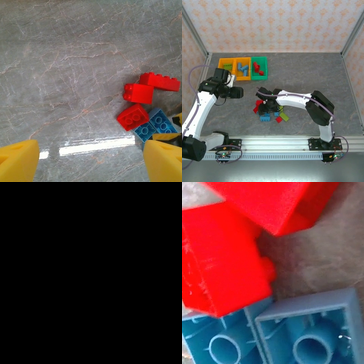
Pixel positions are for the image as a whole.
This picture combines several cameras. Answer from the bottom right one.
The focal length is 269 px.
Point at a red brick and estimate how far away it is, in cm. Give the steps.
Position in the image: (218, 267)
Edges: (196, 207), (238, 309)
Apparent span = √((238 − 196)² + (309 − 207)²) = 110 px
True span ≈ 3.1 cm
Distance = focal length × true span ÷ apparent span = 269 × 3.1 ÷ 110 = 7.6 cm
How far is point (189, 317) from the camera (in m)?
0.097
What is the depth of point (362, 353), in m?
0.090
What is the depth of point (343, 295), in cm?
9.0
